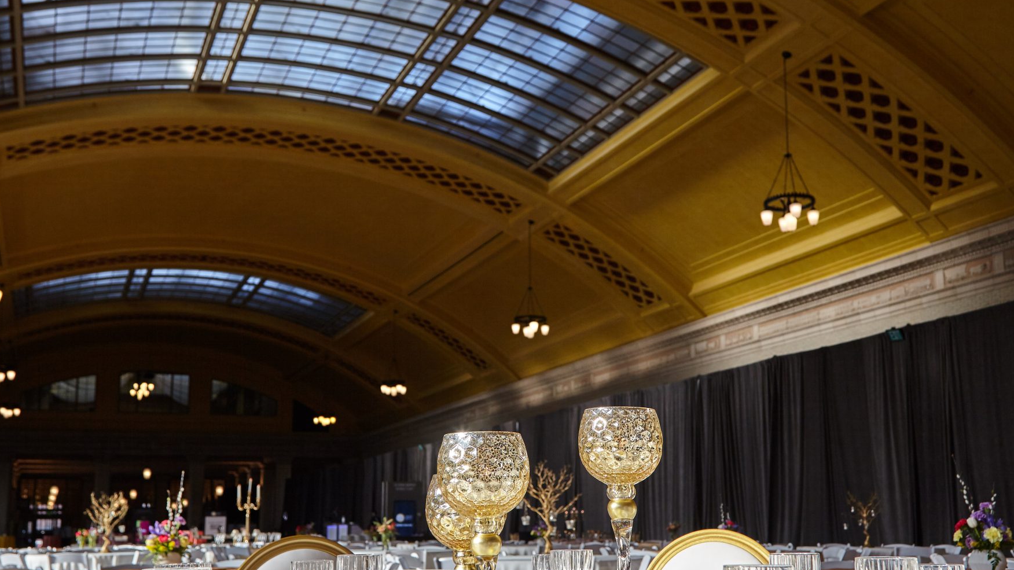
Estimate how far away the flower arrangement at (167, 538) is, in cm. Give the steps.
Endpoints: (183, 517), (152, 552)
Real size ≈ 33.5 cm
Size in pixels = √((183 - 152)² + (552 - 517)²) = 47 px
Focal length ≈ 1040 px
Distance = focal length · real size / size in pixels = 1040 · 33.5 / 47 = 741.3 cm
